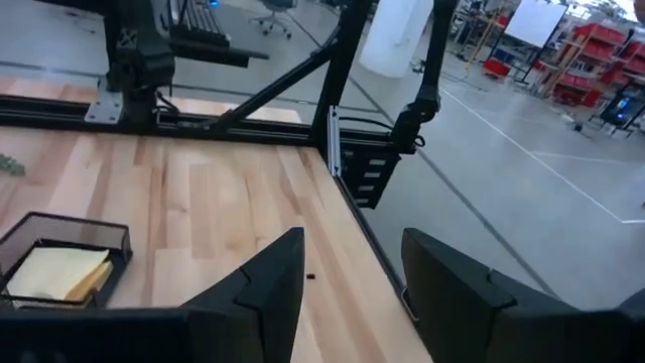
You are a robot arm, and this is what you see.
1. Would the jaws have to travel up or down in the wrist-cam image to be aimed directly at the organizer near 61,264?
down
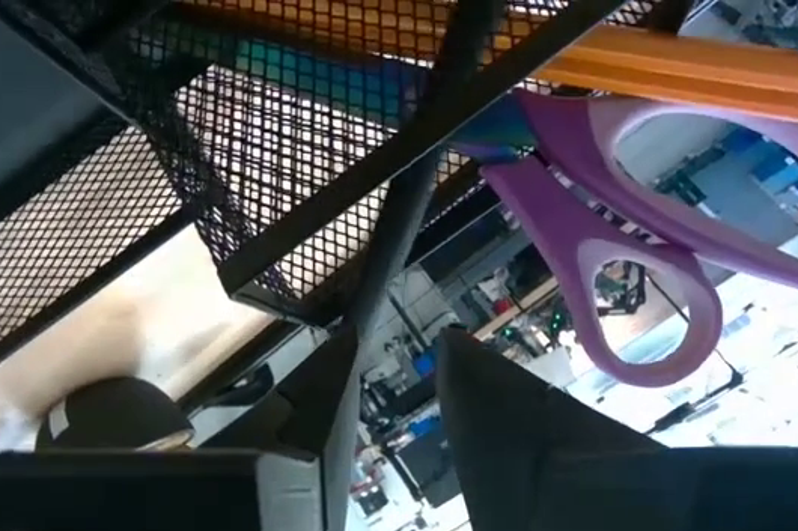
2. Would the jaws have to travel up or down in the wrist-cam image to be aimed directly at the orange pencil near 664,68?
up
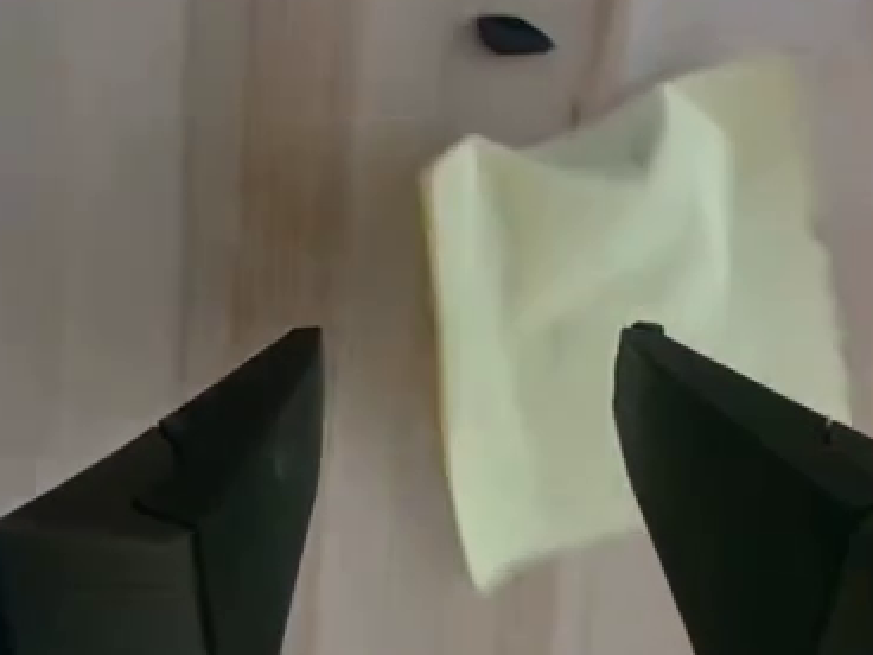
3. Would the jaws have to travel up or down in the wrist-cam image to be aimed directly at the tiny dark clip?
up
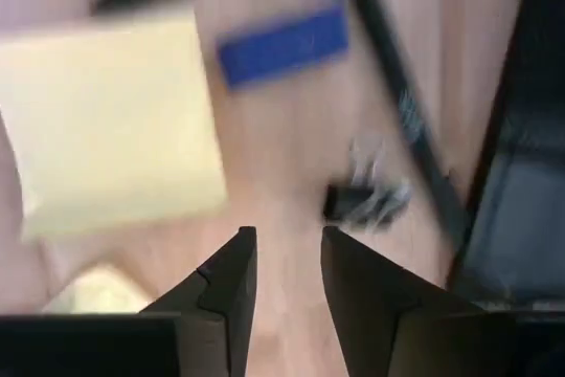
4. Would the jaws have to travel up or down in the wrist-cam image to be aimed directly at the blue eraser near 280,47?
up
